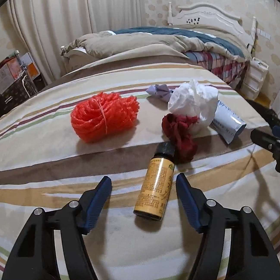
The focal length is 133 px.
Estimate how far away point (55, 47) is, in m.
1.08
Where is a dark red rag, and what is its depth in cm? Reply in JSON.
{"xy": [179, 133], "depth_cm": 12.2}
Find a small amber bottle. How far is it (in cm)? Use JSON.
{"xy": [155, 187], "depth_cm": 9.7}
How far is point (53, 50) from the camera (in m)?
1.10
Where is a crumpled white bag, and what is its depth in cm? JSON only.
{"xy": [193, 103], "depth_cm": 12.5}
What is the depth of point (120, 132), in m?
0.16
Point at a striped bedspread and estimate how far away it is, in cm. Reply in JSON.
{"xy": [33, 151], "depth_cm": 15.2}
